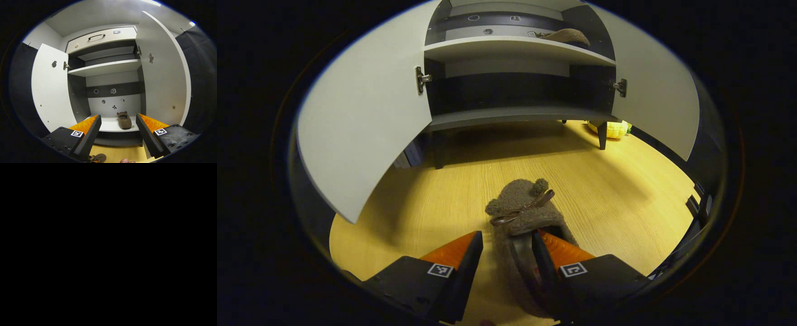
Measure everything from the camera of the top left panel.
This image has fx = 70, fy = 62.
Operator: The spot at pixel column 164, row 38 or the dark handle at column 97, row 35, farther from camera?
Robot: The dark handle at column 97, row 35.
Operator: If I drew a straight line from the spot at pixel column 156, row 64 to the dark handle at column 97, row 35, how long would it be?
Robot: 393 mm.
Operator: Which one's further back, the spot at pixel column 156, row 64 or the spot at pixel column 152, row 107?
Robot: The spot at pixel column 152, row 107.
